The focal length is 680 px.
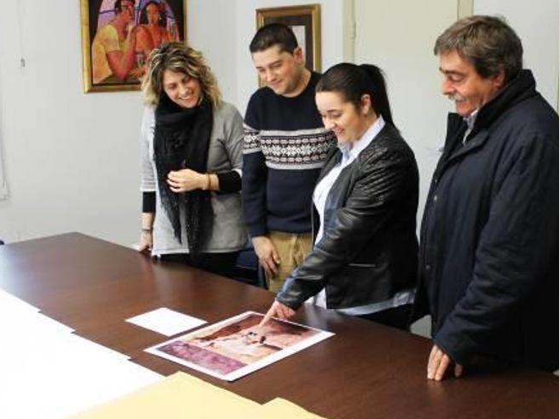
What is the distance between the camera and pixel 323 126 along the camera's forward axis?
2.08m

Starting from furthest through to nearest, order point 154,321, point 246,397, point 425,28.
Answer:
point 425,28
point 154,321
point 246,397

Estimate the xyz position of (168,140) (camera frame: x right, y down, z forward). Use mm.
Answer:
(-365, -228, 2249)

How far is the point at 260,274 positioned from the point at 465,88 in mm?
1159

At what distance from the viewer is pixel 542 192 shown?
126 cm

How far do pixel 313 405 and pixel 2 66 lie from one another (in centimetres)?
305

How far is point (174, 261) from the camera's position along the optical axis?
2.30 m

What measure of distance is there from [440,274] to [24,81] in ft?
9.58

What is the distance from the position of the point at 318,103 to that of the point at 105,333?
0.77 m

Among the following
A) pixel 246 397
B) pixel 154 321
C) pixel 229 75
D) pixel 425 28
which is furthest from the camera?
pixel 229 75

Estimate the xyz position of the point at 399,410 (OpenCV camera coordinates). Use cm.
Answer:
(21, 35, 118)

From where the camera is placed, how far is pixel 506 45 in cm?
136

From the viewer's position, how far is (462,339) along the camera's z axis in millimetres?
1300

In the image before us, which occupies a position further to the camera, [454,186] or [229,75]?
[229,75]

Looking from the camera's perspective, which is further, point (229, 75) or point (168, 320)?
point (229, 75)

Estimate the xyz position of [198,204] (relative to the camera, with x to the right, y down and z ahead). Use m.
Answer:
(-0.26, -0.02, 2.24)

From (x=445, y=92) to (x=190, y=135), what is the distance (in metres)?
1.03

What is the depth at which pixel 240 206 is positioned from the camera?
2.34m

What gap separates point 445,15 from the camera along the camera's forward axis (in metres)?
3.65

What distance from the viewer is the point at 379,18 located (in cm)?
398

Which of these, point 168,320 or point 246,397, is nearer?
point 246,397

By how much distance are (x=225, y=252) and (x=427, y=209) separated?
0.95 meters

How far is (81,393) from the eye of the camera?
127 centimetres
